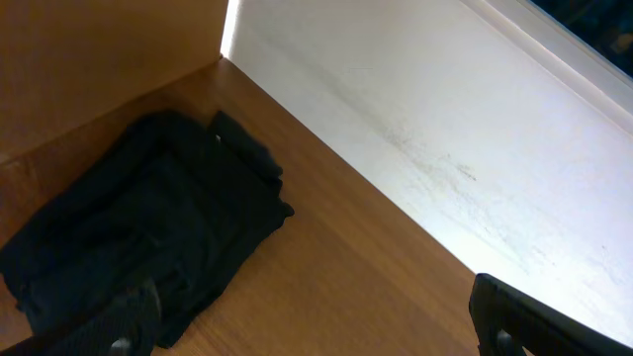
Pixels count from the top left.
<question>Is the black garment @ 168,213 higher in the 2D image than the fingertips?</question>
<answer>yes</answer>
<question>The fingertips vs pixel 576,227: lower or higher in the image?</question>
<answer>lower</answer>
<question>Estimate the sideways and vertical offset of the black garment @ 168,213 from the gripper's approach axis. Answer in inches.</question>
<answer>left by 7.7, down by 6.1</answer>
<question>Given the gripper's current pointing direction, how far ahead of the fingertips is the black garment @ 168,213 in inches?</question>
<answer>11.4</answer>
